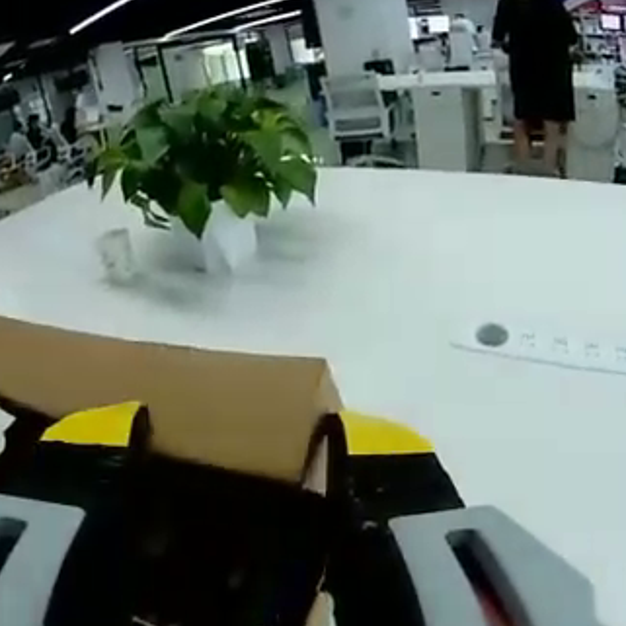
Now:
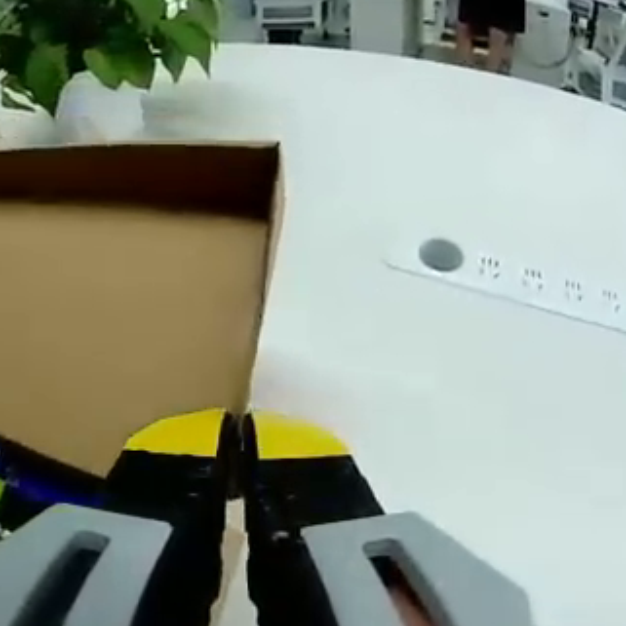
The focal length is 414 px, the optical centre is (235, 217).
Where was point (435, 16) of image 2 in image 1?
[493, 114]
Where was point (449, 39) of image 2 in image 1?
[508, 137]
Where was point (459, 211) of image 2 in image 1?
[506, 302]
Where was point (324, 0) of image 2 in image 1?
[391, 110]
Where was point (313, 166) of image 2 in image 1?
[396, 276]
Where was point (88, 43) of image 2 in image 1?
[224, 180]
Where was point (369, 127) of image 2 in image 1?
[438, 241]
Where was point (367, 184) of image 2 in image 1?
[438, 287]
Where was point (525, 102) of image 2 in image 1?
[566, 201]
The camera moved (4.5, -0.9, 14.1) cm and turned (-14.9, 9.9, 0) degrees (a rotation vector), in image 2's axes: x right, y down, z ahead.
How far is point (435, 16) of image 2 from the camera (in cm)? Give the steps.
Match in image 1: (493, 114)
Lens distortion: too large to triangulate
Estimated depth ≈ 253.5 cm
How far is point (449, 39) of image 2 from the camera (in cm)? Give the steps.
Match in image 1: (508, 137)
Lens distortion: too large to triangulate
Estimated depth ≈ 238.8 cm
